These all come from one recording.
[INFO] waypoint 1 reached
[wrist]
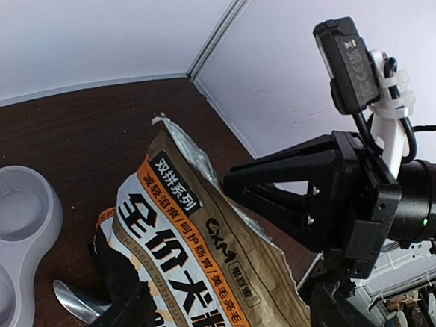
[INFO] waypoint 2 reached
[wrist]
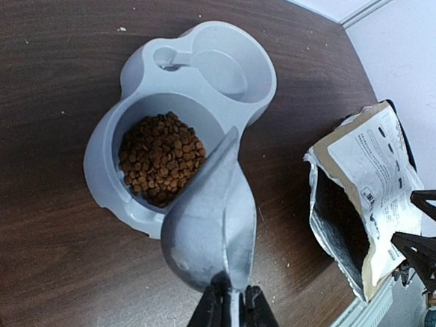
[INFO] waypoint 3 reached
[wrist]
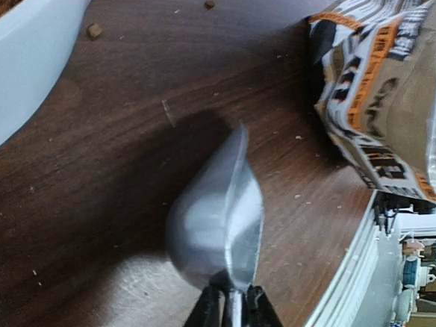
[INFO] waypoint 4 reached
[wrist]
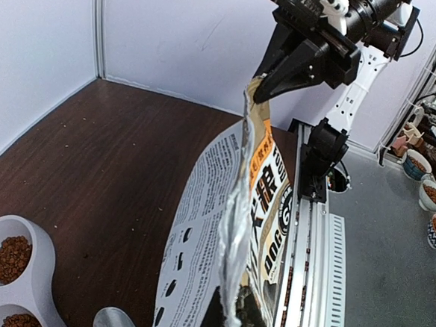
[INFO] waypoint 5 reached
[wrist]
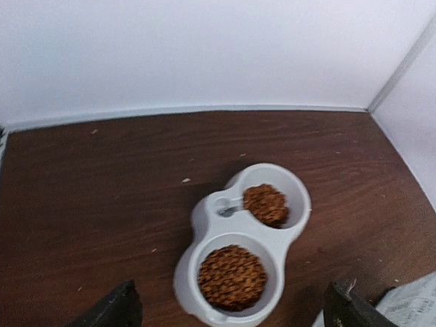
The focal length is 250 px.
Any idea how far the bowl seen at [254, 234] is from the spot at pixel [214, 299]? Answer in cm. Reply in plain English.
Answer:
The real-world distance between the bowl seen at [254, 234] and the spot at pixel [214, 299] is approximately 11.4 cm.
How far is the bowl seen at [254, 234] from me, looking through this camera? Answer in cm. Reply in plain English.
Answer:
The distance from the camera to the bowl seen at [254, 234] is 36.1 cm.
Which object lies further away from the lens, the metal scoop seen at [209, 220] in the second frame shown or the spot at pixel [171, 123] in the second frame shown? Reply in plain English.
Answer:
Comparing the metal scoop seen at [209, 220] in the second frame shown with the spot at pixel [171, 123] in the second frame shown, the object at greater depth is the spot at pixel [171, 123] in the second frame shown.
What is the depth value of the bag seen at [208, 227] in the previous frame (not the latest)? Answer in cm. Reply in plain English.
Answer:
The depth of the bag seen at [208, 227] in the previous frame (not the latest) is 21.1 cm.
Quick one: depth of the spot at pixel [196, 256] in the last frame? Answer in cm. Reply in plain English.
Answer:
Measured from the camera, the spot at pixel [196, 256] in the last frame is 32.1 cm away.
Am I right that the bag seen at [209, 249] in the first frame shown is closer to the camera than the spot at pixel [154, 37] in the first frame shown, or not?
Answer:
Yes
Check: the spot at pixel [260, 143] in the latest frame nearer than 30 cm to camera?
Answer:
No
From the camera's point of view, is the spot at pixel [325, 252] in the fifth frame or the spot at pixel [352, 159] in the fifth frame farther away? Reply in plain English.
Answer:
Measured from the camera, the farther of the spot at pixel [352, 159] in the fifth frame and the spot at pixel [325, 252] in the fifth frame is the spot at pixel [352, 159] in the fifth frame.
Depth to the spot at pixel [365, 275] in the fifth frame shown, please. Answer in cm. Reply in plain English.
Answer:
The spot at pixel [365, 275] in the fifth frame shown lies at roughly 41.1 cm from the camera.
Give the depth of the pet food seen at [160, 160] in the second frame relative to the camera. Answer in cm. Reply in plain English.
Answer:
The pet food seen at [160, 160] in the second frame sits 24.9 cm from the camera.
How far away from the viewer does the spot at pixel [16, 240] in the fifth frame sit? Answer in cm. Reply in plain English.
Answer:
The distance between the lens and the spot at pixel [16, 240] in the fifth frame is 30.0 cm.
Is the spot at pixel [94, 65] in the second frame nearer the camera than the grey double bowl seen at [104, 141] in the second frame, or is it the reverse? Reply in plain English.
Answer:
Between the grey double bowl seen at [104, 141] in the second frame and the spot at pixel [94, 65] in the second frame, the nearer to the camera turns out to be the grey double bowl seen at [104, 141] in the second frame.
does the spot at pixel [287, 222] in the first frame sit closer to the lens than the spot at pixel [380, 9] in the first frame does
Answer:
Yes
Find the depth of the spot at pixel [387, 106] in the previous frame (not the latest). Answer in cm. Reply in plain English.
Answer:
Measured from the camera, the spot at pixel [387, 106] in the previous frame (not the latest) is 62.0 cm away.
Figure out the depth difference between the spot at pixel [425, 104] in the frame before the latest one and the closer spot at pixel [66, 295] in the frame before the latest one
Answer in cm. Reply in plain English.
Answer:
The range offset of the spot at pixel [425, 104] in the frame before the latest one beyond the spot at pixel [66, 295] in the frame before the latest one is 55.9 cm.
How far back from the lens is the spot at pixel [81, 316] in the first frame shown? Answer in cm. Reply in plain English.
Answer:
The camera sees the spot at pixel [81, 316] in the first frame shown at a depth of 28.6 cm.
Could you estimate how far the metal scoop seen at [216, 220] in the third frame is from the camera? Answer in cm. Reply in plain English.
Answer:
The camera depth at the metal scoop seen at [216, 220] in the third frame is 9.3 cm.
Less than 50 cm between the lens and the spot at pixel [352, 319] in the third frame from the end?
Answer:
Yes
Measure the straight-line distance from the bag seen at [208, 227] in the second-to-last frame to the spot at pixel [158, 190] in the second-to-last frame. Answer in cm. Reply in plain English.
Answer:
Straight-line distance, the bag seen at [208, 227] in the second-to-last frame to the spot at pixel [158, 190] in the second-to-last frame: 30.2 cm.
